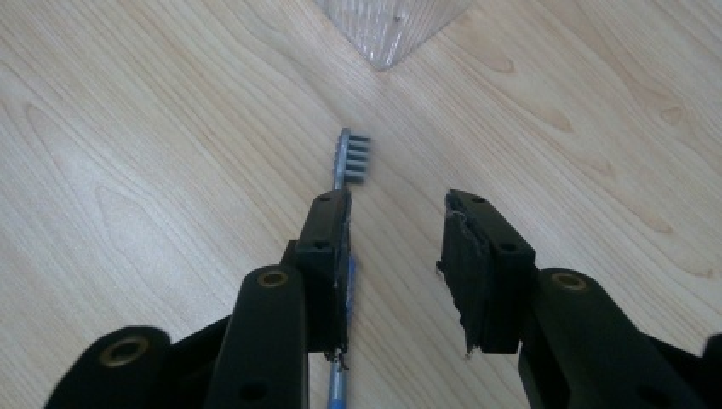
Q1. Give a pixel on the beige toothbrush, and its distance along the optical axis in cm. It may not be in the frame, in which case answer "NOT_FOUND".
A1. NOT_FOUND

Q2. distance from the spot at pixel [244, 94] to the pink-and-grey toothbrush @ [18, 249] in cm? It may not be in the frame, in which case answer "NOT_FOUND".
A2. NOT_FOUND

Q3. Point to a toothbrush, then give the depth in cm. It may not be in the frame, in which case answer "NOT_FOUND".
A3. [351, 157], 19.7 cm

